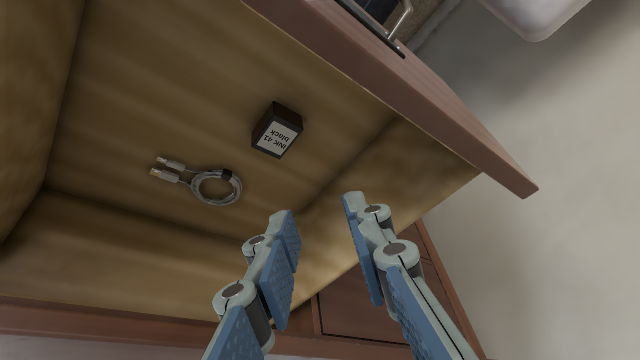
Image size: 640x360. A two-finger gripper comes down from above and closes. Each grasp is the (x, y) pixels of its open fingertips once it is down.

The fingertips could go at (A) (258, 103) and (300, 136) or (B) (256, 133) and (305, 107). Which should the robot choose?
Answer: A

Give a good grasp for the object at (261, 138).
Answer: [[245, 111], [301, 142]]

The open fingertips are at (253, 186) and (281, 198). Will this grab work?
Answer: No

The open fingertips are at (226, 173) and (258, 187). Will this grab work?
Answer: No

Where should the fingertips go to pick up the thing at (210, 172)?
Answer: [[223, 183], [245, 196]]

